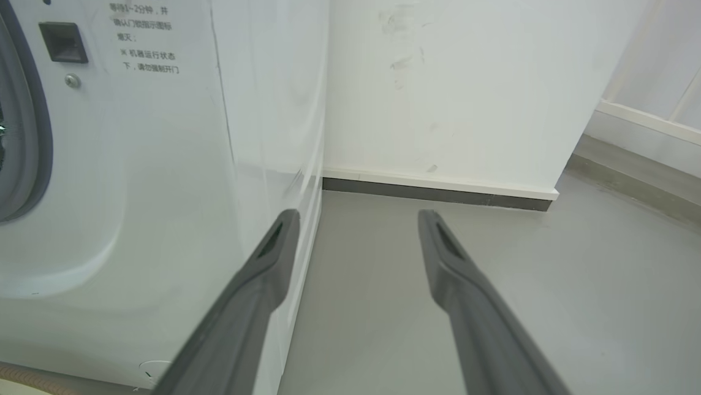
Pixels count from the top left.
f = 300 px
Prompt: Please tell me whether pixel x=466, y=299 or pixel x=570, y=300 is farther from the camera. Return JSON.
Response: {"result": "pixel x=570, y=300"}

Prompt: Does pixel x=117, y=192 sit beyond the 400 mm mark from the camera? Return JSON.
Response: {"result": false}

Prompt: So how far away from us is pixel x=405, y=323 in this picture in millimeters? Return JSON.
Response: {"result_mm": 582}

